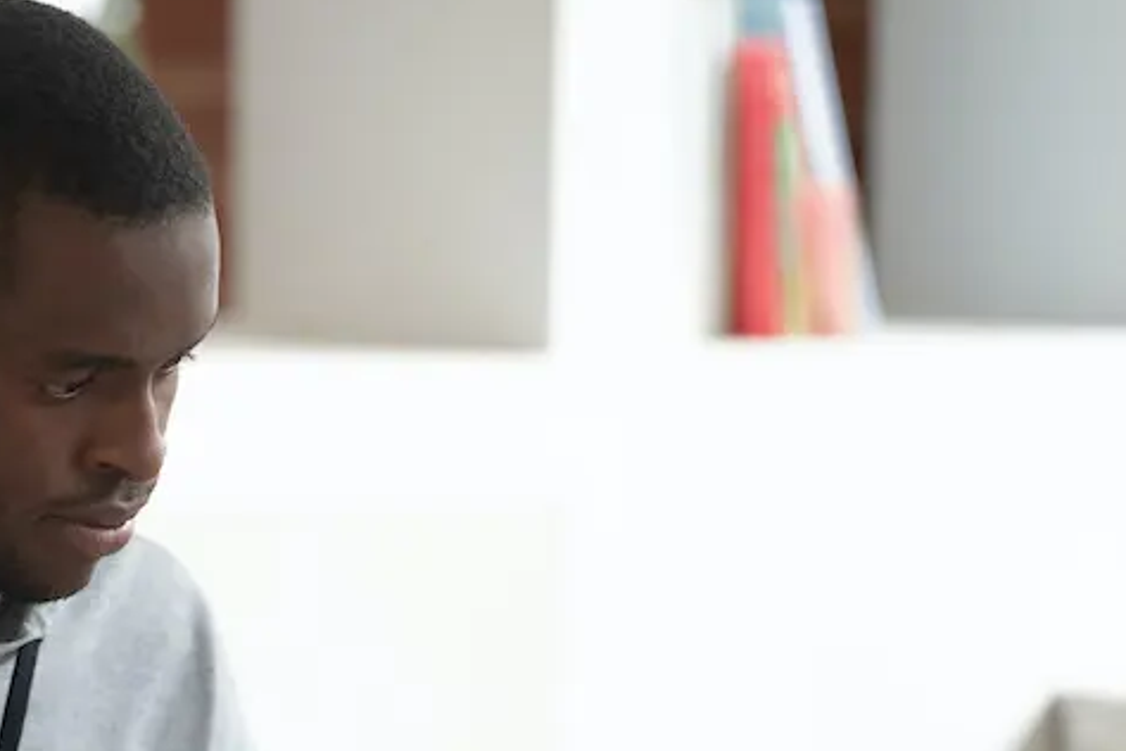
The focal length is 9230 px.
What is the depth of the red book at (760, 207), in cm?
502.3
